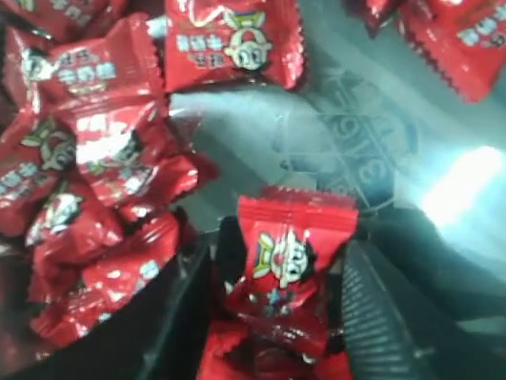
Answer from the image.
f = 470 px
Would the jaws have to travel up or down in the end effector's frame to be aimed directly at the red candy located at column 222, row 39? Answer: up
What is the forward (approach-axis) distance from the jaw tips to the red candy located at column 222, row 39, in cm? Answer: 2.1
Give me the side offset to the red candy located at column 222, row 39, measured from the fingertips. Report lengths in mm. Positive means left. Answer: 14
